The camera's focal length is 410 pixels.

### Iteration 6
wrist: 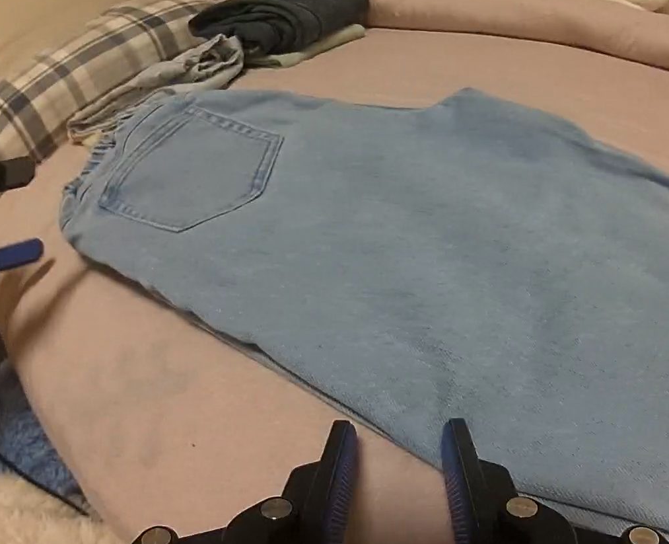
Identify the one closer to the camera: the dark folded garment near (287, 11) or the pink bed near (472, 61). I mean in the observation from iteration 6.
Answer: pink bed

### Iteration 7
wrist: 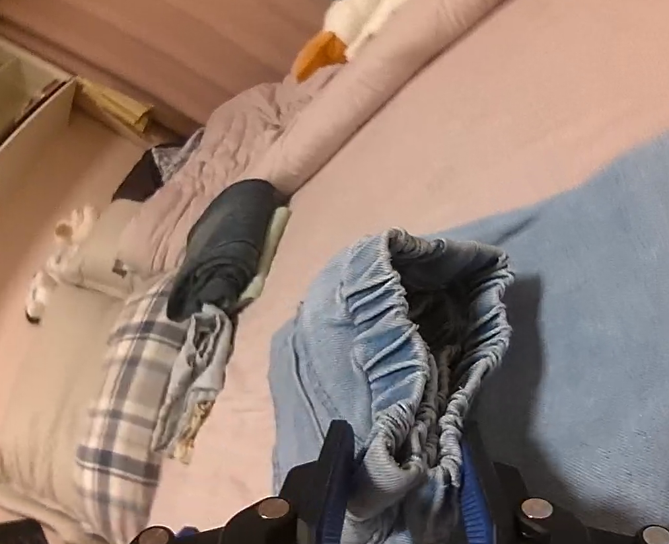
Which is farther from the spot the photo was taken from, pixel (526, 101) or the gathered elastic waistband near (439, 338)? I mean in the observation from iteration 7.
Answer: pixel (526, 101)
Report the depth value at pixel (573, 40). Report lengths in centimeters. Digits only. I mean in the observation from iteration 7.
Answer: 23.4
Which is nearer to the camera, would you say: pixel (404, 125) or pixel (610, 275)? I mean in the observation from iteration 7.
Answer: pixel (610, 275)
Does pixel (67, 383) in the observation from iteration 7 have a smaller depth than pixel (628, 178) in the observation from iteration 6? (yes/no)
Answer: No.
